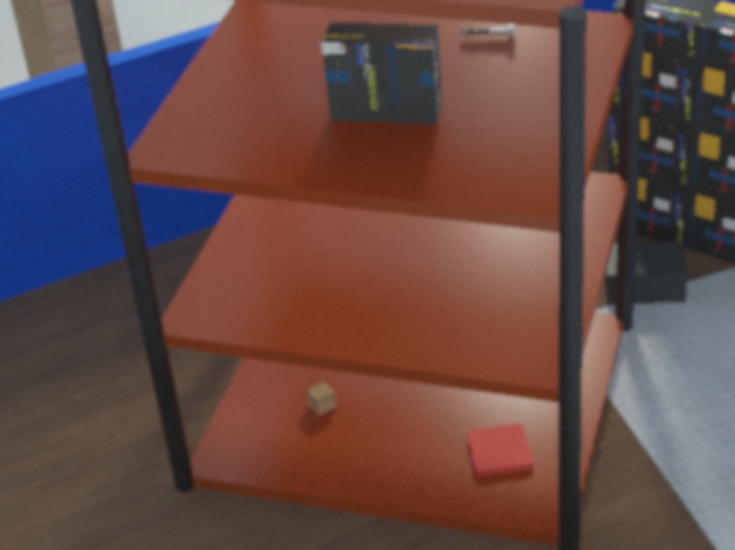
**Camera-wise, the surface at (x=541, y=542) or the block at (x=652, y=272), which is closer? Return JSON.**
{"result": "surface at (x=541, y=542)"}

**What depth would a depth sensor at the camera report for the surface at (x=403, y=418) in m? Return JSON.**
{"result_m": 1.5}

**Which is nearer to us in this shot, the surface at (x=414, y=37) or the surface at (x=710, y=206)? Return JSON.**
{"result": "surface at (x=414, y=37)"}

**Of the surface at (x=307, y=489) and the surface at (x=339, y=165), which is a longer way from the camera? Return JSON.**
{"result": "surface at (x=307, y=489)"}

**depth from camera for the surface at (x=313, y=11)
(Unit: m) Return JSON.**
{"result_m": 1.4}

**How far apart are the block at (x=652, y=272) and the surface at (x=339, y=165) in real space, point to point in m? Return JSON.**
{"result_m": 0.5}

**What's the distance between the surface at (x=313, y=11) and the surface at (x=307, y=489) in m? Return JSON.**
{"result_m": 0.4}

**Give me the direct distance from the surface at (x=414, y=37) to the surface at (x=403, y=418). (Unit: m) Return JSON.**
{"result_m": 0.4}

